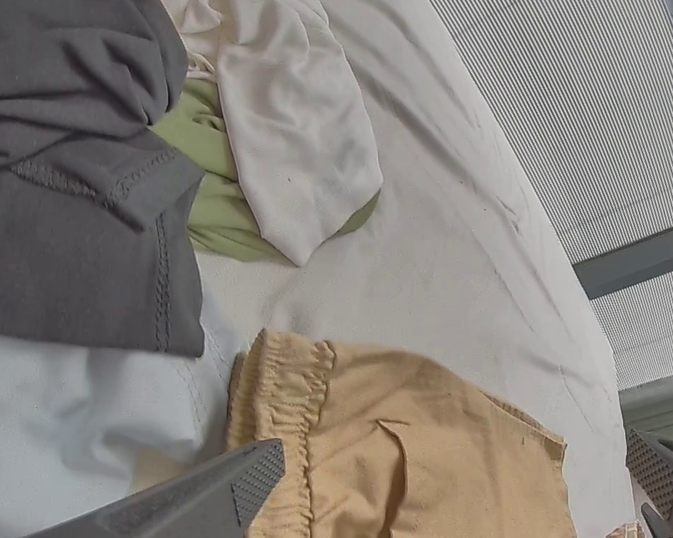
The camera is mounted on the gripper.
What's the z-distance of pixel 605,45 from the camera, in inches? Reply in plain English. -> Approximately 30.7 inches.
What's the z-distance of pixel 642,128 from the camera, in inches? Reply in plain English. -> Approximately 34.1 inches.
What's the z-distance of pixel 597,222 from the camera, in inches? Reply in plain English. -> Approximately 44.6 inches.
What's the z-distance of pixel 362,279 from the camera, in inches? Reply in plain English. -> Approximately 10.7 inches.
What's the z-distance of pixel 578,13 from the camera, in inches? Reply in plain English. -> Approximately 29.9 inches.
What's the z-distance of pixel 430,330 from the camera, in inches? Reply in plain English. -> Approximately 12.2 inches.
